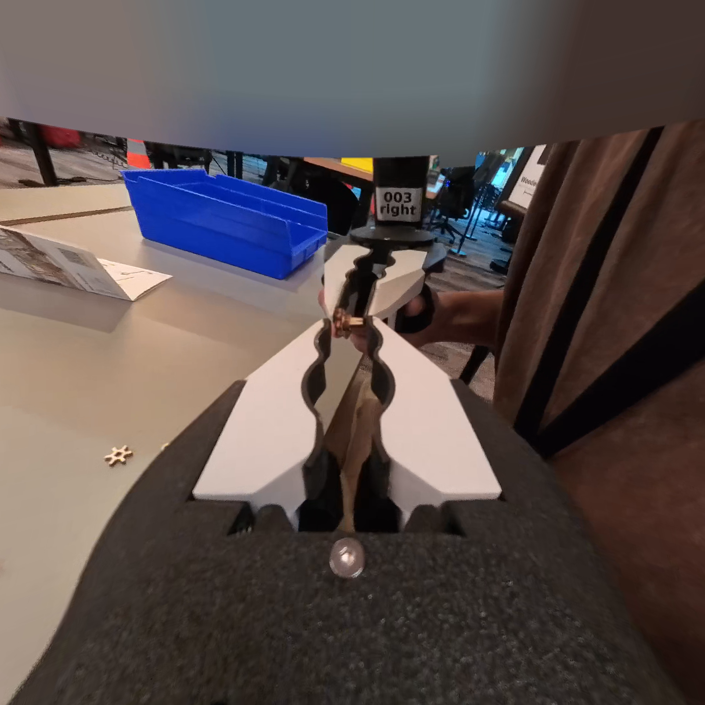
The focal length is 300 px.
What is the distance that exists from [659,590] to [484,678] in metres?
0.129

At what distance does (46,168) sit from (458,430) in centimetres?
336.5

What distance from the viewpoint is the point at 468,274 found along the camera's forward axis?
3188 millimetres

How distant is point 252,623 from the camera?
4.3cm

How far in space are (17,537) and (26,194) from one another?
71.4cm

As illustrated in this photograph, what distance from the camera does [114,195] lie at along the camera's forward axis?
673mm

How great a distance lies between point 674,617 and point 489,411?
0.108 m

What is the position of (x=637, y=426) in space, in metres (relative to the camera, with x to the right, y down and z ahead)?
(0.138, 0.036, 0.143)

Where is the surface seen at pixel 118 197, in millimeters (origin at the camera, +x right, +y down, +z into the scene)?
(-533, -353, 672)

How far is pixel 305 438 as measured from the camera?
0.076m

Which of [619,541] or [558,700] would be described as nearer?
[558,700]

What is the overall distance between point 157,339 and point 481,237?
5534mm

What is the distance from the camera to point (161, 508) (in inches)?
2.37

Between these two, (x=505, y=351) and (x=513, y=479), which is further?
(x=505, y=351)

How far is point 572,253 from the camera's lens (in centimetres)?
19.9

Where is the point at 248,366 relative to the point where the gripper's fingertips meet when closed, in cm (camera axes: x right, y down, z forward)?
(-11.3, 3.0, 16.8)

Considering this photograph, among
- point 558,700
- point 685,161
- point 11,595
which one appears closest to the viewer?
point 558,700

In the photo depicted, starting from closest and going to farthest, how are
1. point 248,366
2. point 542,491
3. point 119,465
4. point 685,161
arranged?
point 542,491 → point 685,161 → point 119,465 → point 248,366

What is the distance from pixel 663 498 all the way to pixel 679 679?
0.059 meters

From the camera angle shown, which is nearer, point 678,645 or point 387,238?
point 678,645

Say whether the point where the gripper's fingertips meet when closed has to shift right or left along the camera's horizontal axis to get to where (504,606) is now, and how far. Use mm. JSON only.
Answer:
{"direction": "right", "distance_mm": 23}

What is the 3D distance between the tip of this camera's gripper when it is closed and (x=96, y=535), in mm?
196

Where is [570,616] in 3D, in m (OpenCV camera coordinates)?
(0.032, 0.039, 0.044)

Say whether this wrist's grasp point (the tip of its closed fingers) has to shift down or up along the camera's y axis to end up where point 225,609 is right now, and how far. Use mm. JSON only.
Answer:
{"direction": "down", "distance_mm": 53}

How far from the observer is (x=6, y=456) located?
0.198m

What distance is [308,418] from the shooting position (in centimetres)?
8.2

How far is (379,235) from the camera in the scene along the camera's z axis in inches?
9.59
